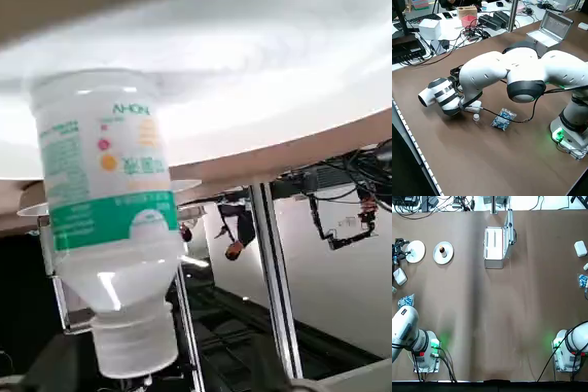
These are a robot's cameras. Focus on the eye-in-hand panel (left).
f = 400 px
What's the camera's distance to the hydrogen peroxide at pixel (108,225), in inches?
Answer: 5.1 inches
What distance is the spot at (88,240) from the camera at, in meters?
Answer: 0.128 meters
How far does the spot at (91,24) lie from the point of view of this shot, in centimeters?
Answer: 6.5 centimeters
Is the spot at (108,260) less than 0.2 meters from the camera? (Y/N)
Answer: Y
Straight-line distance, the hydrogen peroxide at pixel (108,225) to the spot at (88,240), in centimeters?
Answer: 0.8 centimeters
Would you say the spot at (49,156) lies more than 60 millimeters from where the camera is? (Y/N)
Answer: Y
